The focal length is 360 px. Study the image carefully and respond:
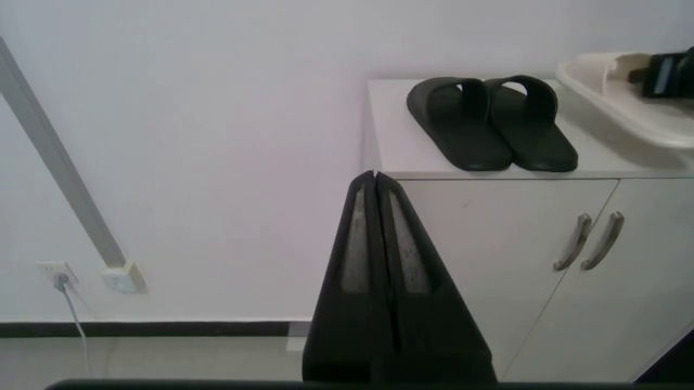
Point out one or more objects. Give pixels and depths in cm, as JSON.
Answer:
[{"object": "black slippers", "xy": [493, 119], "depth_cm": 38.9}]

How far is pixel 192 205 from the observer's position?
2.213 feet

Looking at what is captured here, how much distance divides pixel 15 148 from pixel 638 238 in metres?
0.931

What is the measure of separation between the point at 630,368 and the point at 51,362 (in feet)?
4.158

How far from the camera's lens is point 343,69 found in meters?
0.538

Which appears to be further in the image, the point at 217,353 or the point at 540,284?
the point at 217,353

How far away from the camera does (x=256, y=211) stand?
0.689m

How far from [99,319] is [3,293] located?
0.679 ft

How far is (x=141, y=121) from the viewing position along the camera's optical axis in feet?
1.880

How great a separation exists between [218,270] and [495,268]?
1.956 ft

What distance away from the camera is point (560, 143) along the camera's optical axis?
13.83 inches

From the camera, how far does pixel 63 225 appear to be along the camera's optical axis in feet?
2.285

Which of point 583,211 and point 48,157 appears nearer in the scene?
point 583,211

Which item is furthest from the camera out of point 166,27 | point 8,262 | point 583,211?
point 8,262

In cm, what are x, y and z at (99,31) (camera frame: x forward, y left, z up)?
(49.4, 34.9, 23.6)

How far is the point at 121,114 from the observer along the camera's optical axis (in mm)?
564

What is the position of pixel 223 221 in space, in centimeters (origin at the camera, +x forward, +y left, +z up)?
(70.1, 24.1, -4.6)

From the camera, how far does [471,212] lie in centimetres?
36.1
